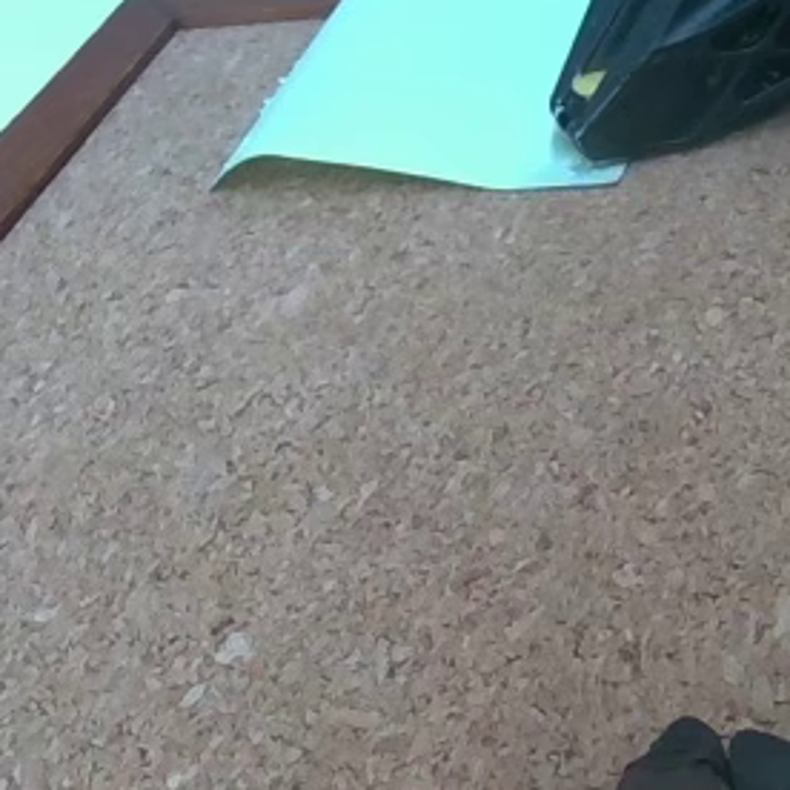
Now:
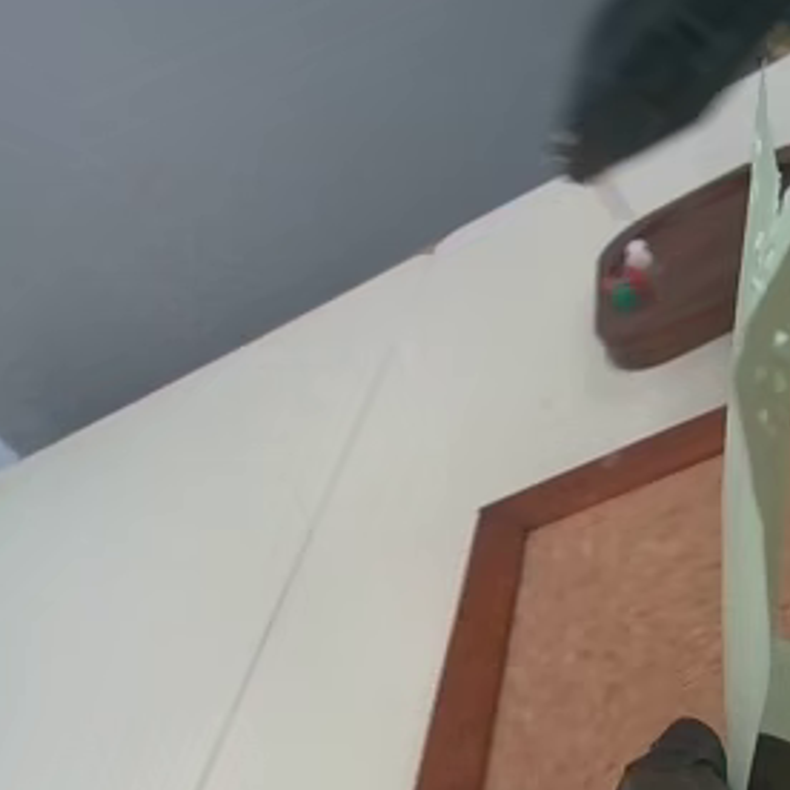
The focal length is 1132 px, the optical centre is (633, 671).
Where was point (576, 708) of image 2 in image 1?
[117, 226]
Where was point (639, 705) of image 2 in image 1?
[186, 241]
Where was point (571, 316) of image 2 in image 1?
out of view
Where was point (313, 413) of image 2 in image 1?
out of view
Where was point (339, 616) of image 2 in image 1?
out of view
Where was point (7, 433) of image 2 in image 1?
out of view
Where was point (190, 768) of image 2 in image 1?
out of view
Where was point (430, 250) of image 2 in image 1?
out of view
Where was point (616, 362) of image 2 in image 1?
out of view
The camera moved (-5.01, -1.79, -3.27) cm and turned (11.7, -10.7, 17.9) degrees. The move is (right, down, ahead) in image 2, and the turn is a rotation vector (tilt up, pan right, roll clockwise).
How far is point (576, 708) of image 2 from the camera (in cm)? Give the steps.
In image 1: (117, 226)
Lens distortion: too large to triangulate
Depth by eye ≈ 24.2 cm
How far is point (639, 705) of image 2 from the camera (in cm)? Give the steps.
In image 1: (186, 241)
Lens distortion: small
With the camera's turn undone = (186, 241) rotated by (-11.7, 10.7, -17.9) degrees = (363, 613)
Disparity in x = 363 − 639 = -276 px
Pixels from centre = 363 − 633 = -270 px
Depth = (focal length × move right − pixels from centre × move ahead) / disparity = (1132 × (-5.01) − (-270) × (-3.27)) / (-276) = (-5671.32 − 882.9) / (-276) = -6554.22 / (-276) = 23.7 cm
